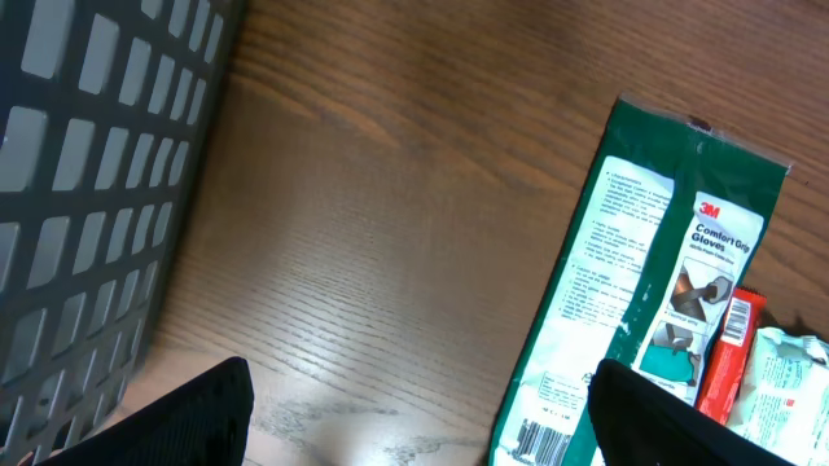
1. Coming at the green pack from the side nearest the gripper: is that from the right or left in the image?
Left.
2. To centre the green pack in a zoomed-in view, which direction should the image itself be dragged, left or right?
Left.
